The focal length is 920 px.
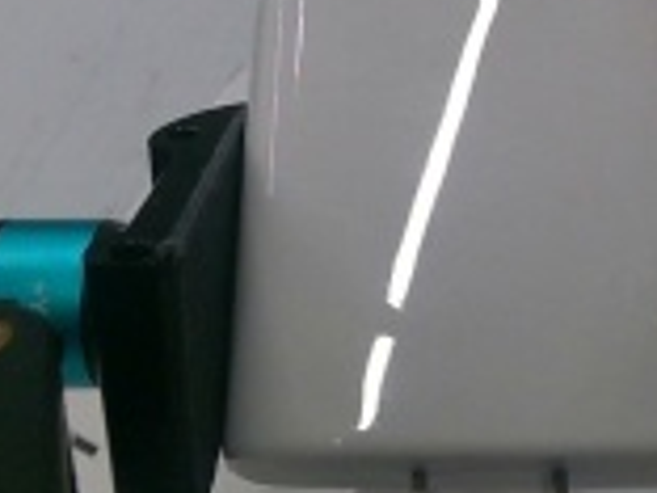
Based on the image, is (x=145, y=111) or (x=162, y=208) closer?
(x=162, y=208)

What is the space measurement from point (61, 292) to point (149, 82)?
0.229 m

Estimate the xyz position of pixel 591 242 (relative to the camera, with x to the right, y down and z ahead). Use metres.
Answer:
(0.022, 0.000, 0.075)

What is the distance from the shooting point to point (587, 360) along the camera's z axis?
0.239 feet

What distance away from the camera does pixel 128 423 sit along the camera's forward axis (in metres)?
0.070

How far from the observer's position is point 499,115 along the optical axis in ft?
0.260

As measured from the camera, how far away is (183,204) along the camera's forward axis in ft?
0.233

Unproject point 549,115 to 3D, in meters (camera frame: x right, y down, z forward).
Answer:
(0.020, -0.012, 0.079)

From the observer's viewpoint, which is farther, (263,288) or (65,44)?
(65,44)

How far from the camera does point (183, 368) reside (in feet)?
0.222

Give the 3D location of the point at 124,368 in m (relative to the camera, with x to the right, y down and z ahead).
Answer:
(-0.015, 0.009, 0.069)

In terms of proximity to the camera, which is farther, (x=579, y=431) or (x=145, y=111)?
(x=145, y=111)

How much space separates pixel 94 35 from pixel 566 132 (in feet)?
0.889

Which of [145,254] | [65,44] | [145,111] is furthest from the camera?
[65,44]

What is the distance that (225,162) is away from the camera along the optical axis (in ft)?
0.262

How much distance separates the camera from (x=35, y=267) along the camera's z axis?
0.076m

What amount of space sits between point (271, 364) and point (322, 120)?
0.022 meters

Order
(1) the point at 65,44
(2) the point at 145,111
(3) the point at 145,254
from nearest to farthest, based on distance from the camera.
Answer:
(3) the point at 145,254 → (2) the point at 145,111 → (1) the point at 65,44

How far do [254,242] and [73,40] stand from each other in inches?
10.53

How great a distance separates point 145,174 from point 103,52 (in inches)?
2.66

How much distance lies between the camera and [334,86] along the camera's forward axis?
8.2 cm

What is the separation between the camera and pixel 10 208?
0.279m

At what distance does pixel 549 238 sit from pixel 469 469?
2.0 centimetres
